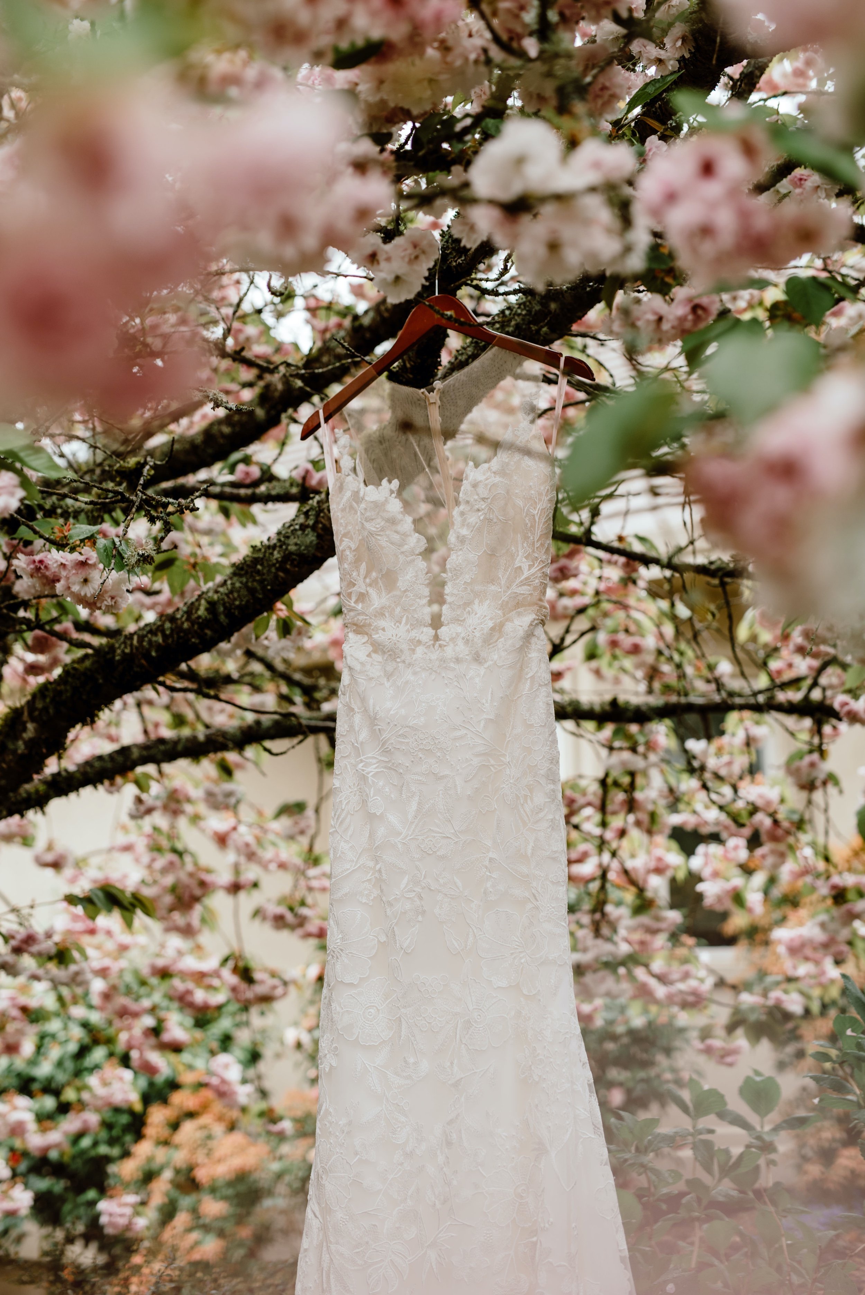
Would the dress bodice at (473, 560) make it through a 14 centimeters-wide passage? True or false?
False.
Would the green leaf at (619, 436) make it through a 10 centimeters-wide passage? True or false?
True.
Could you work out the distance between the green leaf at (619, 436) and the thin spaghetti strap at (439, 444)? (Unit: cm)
About 85 centimeters.
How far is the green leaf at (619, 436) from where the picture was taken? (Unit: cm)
That's 74 centimeters.
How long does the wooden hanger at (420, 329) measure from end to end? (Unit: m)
It's about 0.38 meters long.
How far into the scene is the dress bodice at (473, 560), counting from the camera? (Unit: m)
Its depth is about 1.49 meters.
